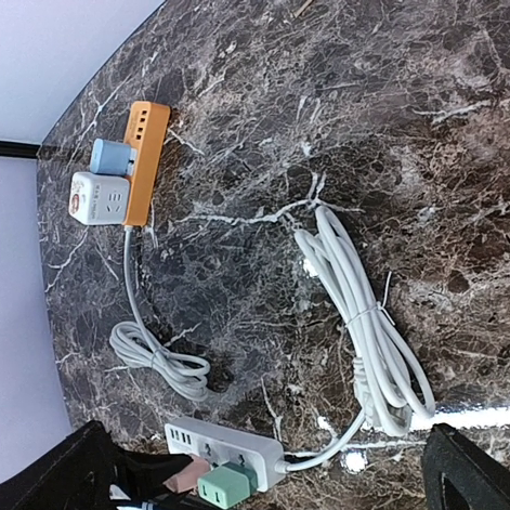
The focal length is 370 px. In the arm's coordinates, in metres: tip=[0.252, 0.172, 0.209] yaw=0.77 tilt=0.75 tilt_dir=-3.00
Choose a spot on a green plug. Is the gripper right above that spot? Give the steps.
Green plug: at (229, 484)
Where the gripper would land: (434, 323)
Gap right in the picture ≈ -0.153 m
Gap up in the picture ≈ -0.161 m
Picture right, in the arm's axes = (cos(yaw), sin(yaw)) = (cos(0.77), sin(0.77)) = (0.718, 0.696)
Picture up, in the arm's axes = (-sin(yaw), cos(yaw)) = (-0.696, 0.718)
Move = gap right * picture right + gap up * picture up = -0.153 * (0.718, 0.696) + (-0.161) * (-0.696, 0.718) = (0.002, -0.222) m
Target = tip + move = (0.252, 0.172) + (0.002, -0.222) = (0.254, -0.050) m
Distance to move = sqrt(0.002^2 + (-0.222)^2) = 0.222 m
Lined up (within 0.02 m)? 0.222 >= 0.02, so no
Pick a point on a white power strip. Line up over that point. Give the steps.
White power strip: at (219, 444)
Where the gripper would land: (434, 323)
Gap right in the picture ≈ -0.200 m
Gap up in the picture ≈ -0.149 m
Picture right, in the arm's axes = (cos(yaw), sin(yaw)) = (cos(0.77), sin(0.77)) = (0.718, 0.696)
Picture up, in the arm's axes = (-sin(yaw), cos(yaw)) = (-0.696, 0.718)
Move = gap right * picture right + gap up * picture up = -0.200 * (0.718, 0.696) + (-0.149) * (-0.696, 0.718) = (-0.040, -0.246) m
Target = tip + move = (0.252, 0.172) + (-0.040, -0.246) = (0.212, -0.074) m
Distance to move = sqrt((-0.040)^2 + (-0.246)^2) = 0.249 m
Lined up to begin with (within 0.02 m)? 0.249 >= 0.02, so no
